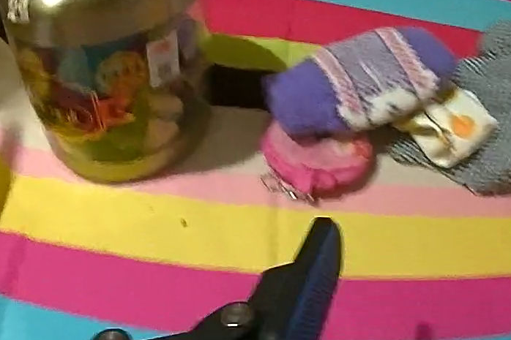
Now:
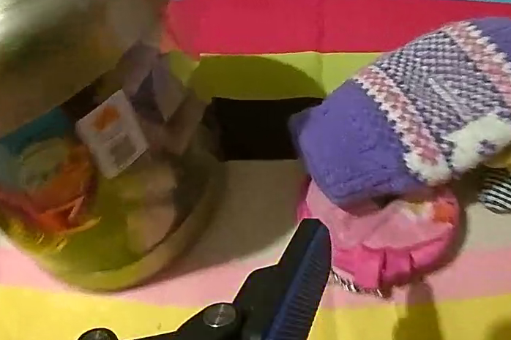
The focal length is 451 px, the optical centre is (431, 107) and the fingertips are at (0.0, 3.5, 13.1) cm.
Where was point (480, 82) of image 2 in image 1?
[395, 67]
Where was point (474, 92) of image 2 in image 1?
[390, 73]
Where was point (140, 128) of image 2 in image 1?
[175, 61]
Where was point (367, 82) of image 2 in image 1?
[321, 60]
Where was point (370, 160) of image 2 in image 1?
[316, 108]
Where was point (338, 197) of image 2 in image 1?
[291, 130]
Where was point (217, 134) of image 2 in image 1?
[208, 87]
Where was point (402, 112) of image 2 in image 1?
[341, 80]
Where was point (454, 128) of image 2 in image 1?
[373, 94]
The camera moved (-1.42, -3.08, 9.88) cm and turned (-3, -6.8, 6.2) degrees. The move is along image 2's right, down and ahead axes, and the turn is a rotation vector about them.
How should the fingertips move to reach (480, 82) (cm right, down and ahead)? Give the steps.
In image 1: (395, 67)
Lens distortion: small
Corrected for the turn = (395, 67) rotated by (3, 6.8, -6.2) degrees = (443, 44)
Parallax in y = 44 - 82 = -38 px
Pixels from centre = 44 - 107 = -63 px
Depth = (focal length · move down - pixels from centre · move ahead) / parallax = (451 · (-3.08) - (-63) · 9.88) / (-38) = (-1389.08 - (-622.44)) / (-38) = -766.64 / (-38) = 20.2 cm
Right of the camera = (x - centre x) · depth / focal length = (480 - 431) · 20.2 / 451 = 2.2 cm
Down from the camera = (y - centre y) · depth / focal length = (82 - 107) · 20.2 / 451 = -1.1 cm
Offset = (right, down, depth) - fingertips = (2.2, -1.1, 20.2) - (0.0, 3.5, 13.1) = (2.2, -4.6, 7.1) cm
Would closing now pinch that exact spot? no
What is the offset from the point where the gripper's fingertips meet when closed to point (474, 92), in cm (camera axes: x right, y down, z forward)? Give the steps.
In image 1: (390, 73)
Lens distortion: small
Corrected for the turn = (390, 73) rotated by (3, 6.8, -6.2) degrees = (439, 51)
Parallax in y = 51 - 92 = -41 px
Pixels from centre = 51 - 107 = -56 px
Depth = (focal length · move down - pixels from centre · move ahead) / parallax = (451 · (-3.08) - (-56) · 9.88) / (-41) = (-1389.08 - (-553.28)) / (-41) = -835.8 / (-41) = 20.4 cm
Right of the camera = (x - centre x) · depth / focal length = (474 - 431) · 20.4 / 451 = 1.9 cm
Down from the camera = (y - centre y) · depth / focal length = (92 - 107) · 20.4 / 451 = -0.7 cm
Offset = (right, down, depth) - fingertips = (1.9, -0.7, 20.4) - (0.0, 3.5, 13.1) = (1.9, -4.2, 7.3) cm
Would closing now pinch that exact spot? no
